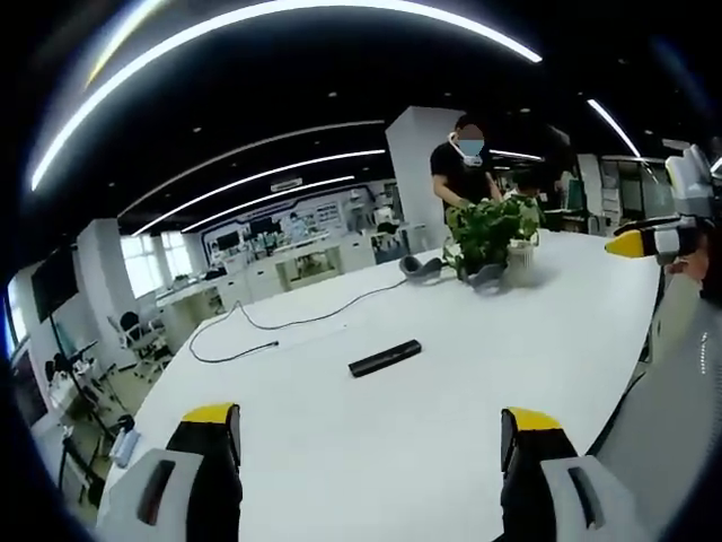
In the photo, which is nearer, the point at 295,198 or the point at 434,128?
the point at 434,128

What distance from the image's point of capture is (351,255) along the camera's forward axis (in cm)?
281.3

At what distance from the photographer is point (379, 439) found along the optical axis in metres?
0.280

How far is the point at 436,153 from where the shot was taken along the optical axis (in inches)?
55.24

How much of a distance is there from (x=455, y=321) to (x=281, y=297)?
815 millimetres

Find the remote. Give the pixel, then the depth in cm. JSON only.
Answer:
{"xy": [385, 358], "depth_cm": 44.7}

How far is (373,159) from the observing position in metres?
4.202

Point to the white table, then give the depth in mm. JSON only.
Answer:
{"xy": [542, 329], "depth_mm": 406}

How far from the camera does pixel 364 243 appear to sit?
2.826 metres

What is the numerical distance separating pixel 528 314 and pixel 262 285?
2.566m

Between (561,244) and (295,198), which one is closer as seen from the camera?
(561,244)

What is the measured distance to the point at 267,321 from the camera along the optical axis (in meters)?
0.808

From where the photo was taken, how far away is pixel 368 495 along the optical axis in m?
0.198

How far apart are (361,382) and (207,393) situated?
382 mm

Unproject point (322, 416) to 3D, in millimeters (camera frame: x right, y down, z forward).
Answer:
(-82, 205, 343)

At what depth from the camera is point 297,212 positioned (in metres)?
3.904

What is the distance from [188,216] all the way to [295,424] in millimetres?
5166

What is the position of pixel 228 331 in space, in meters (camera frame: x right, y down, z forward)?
(-0.553, 0.161, 0.785)

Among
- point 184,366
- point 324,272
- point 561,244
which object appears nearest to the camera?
point 184,366
